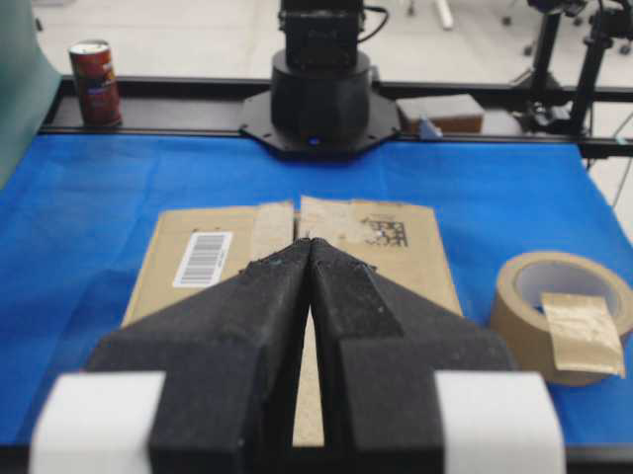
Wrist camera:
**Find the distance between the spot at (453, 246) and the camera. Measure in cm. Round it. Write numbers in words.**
sixty centimetres

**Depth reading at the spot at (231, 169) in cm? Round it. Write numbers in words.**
seventy centimetres

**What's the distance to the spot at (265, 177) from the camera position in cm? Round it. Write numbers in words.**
sixty-nine centimetres

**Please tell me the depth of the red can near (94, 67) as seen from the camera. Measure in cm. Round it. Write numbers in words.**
seventy-five centimetres

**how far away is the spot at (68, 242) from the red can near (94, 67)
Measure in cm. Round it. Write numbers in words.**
twenty-seven centimetres

